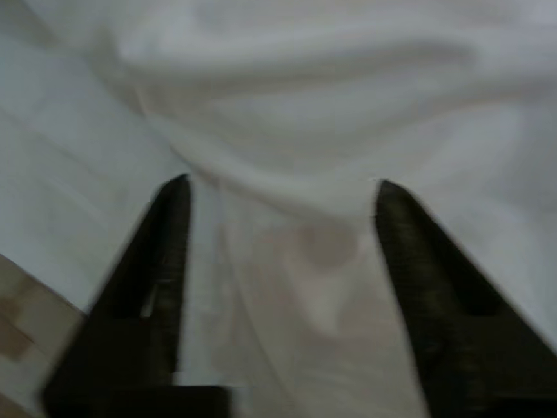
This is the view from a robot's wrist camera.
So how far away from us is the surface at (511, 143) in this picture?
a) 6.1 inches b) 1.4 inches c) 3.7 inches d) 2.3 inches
a

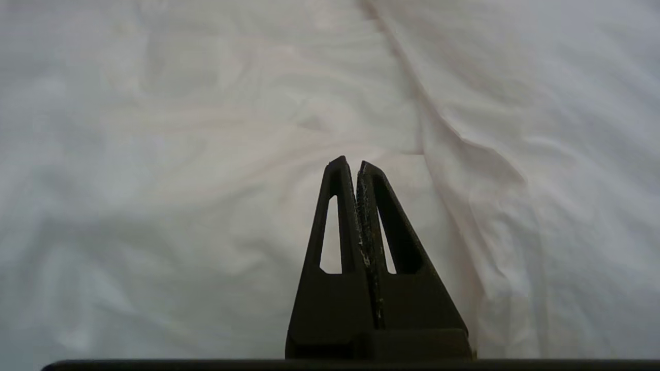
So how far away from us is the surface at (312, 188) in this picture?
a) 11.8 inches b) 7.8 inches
a

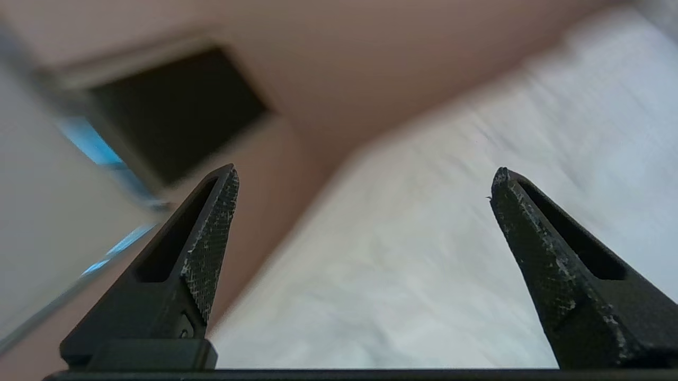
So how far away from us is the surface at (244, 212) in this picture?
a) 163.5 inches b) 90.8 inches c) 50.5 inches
b

